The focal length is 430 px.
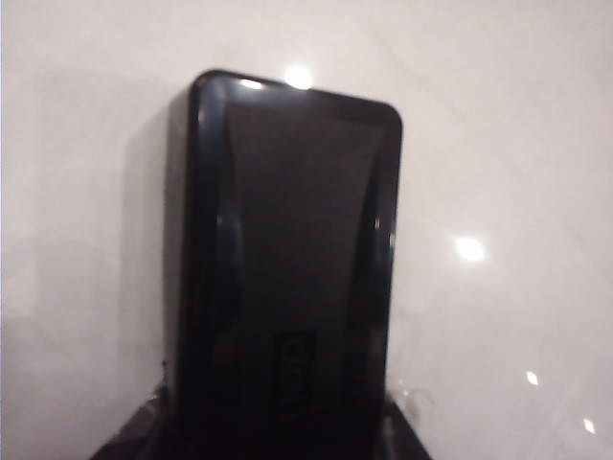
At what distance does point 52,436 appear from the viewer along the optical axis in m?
0.091

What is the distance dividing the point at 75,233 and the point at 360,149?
61 millimetres

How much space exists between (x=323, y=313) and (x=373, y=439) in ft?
0.105

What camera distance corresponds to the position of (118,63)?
9.0 cm

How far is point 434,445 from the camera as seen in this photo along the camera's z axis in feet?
0.408

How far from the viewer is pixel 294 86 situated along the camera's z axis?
8.8cm

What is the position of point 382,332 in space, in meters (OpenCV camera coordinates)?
(0.015, 0.022, 0.097)

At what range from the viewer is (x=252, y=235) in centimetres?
8.3

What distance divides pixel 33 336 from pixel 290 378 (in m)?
0.053

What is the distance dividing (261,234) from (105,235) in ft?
0.113

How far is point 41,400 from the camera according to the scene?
3.54 inches

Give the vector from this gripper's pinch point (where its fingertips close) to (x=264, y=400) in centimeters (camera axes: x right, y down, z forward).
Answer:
(-0.1, -0.4, -0.6)

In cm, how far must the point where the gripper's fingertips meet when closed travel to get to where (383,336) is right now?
2.9

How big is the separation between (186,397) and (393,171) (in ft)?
0.203

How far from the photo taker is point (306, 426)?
3.66 inches

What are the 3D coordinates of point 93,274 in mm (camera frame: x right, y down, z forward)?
(-46, 9, 91)

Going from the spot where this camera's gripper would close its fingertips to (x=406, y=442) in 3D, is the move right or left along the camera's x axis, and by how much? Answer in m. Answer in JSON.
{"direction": "right", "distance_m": 0.027}

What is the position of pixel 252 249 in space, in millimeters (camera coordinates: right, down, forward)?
(-12, 4, 83)

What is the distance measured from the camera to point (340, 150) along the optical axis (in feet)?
0.290

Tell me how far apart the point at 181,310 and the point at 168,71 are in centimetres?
5.1

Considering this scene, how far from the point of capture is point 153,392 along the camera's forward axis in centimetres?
9.2
